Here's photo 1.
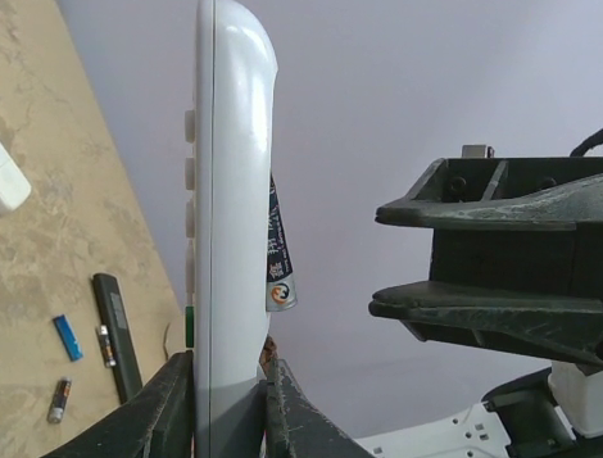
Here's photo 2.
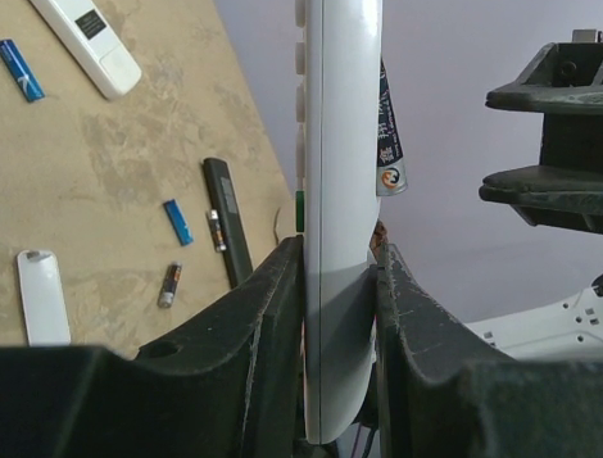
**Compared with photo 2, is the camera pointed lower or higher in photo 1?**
Higher

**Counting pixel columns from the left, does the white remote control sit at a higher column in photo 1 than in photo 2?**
No

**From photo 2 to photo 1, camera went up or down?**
Up

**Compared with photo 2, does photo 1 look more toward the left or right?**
Right

